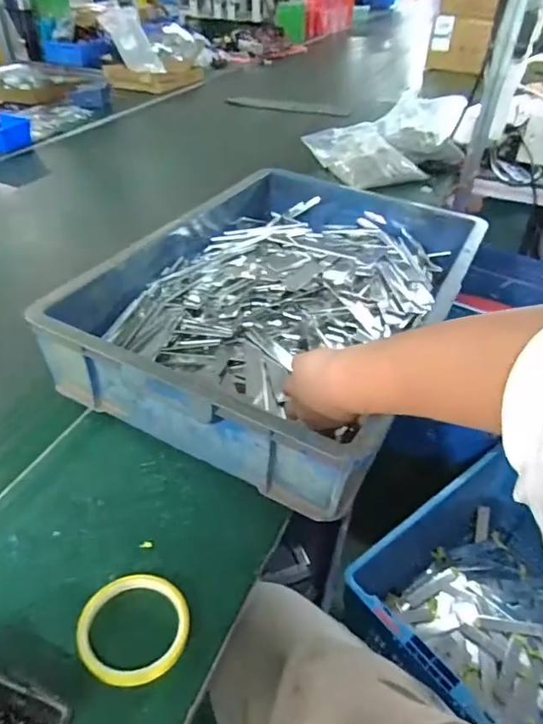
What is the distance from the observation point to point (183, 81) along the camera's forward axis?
212.1 cm

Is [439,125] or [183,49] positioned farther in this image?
[183,49]

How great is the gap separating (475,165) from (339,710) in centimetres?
136.3

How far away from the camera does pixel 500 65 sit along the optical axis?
4.233ft

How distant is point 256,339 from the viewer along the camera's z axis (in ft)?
2.40

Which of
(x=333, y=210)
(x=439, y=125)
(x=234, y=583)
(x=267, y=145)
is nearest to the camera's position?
(x=234, y=583)

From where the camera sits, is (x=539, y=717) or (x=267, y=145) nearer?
(x=539, y=717)

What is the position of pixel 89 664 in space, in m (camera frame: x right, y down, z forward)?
(-0.150, 0.250, 0.413)

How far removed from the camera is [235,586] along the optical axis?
1.536 ft

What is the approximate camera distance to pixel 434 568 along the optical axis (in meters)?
1.27

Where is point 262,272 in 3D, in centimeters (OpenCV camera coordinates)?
(-1.5, -13.7, 78.0)

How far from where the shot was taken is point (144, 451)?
0.60 meters

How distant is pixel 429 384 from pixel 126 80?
6.325 ft

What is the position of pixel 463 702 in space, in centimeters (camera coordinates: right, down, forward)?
(30.0, 53.4, 80.1)

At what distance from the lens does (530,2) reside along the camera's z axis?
1222 millimetres

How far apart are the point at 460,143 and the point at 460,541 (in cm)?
106.4

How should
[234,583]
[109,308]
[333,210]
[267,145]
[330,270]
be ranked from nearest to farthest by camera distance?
[234,583] < [109,308] < [330,270] < [333,210] < [267,145]

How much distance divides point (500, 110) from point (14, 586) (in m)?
1.50

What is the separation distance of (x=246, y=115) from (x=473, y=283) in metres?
1.15

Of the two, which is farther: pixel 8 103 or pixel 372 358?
pixel 8 103

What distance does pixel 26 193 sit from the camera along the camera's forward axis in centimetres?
127.0

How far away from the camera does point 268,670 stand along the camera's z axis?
561 millimetres

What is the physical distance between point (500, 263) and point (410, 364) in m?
1.26
